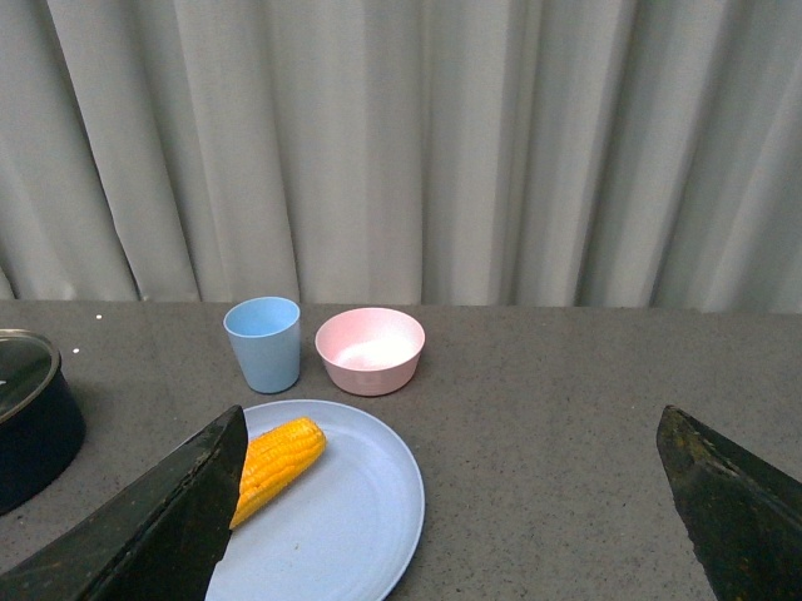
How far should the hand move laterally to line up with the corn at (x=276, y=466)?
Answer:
left by 4.3 inches
